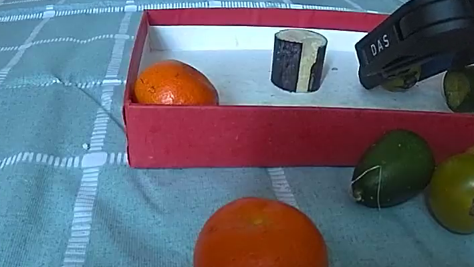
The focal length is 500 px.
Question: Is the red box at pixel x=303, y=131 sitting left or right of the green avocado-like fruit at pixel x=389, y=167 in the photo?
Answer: Left

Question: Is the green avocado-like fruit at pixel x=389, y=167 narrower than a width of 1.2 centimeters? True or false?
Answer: False

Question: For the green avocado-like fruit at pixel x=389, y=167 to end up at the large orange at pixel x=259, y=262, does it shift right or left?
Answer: Left

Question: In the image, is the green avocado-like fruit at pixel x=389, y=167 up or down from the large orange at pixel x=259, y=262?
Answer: Up

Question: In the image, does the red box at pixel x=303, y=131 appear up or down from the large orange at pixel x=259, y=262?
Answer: Up

